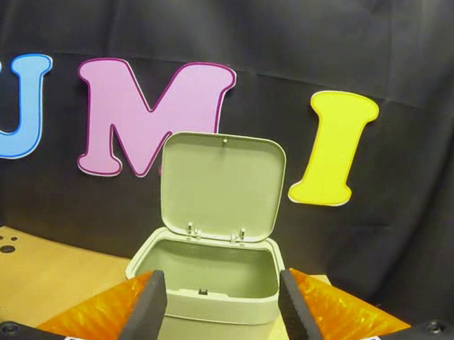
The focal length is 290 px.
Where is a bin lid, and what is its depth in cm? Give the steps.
Location: (220, 184)
Edge pixels: (161, 181), (281, 192)
Size in pixels = √((281 - 161)² + (192 - 181)²) = 121 px
Physical size ≈ 19.3 cm
Depth = focal length · physical size / size in pixels = 290 · 19.3 / 121 = 46.3 cm
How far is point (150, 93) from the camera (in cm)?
57.8
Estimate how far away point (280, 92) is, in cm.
57.2
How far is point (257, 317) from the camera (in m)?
0.276
